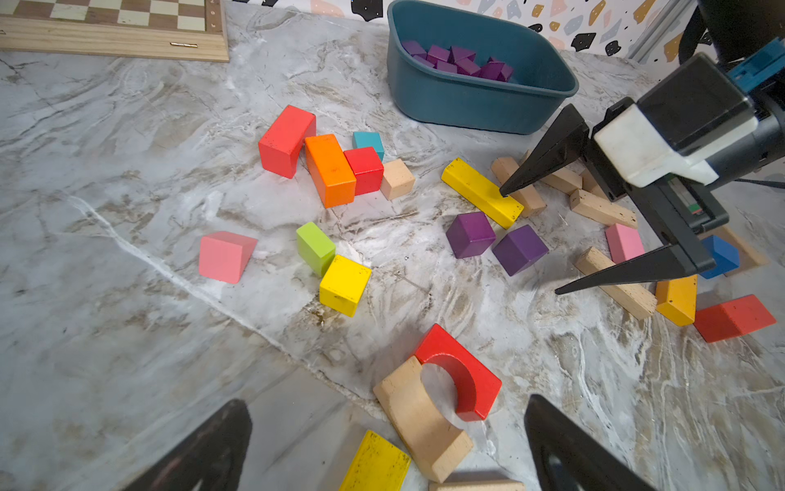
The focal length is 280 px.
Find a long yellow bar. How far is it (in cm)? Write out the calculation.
Pixel: (462, 178)
Opposite edges: (447, 166), (516, 219)
Size in the image = √((516 − 447)² + (219 − 166)²) = 87 px
Actual size ≈ 8.9 cm
Depth = focal length × actual size ÷ size in the image = 280 × 8.9 ÷ 87 = 28.6 cm
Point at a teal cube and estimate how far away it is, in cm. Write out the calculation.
Pixel: (364, 138)
Opposite edges: (353, 145), (383, 146)
Size in the image = √((383 − 353)² + (146 − 145)²) = 30 px
Actual size ≈ 3.2 cm
Depth = focal length × actual size ÷ size in the image = 280 × 3.2 ÷ 30 = 29.9 cm
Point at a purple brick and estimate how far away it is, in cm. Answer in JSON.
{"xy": [519, 249], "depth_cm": 24.6}
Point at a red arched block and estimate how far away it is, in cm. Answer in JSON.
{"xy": [478, 386], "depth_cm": 18.1}
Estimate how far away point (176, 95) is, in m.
0.283
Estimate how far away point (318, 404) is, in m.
0.181
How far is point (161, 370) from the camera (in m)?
0.172
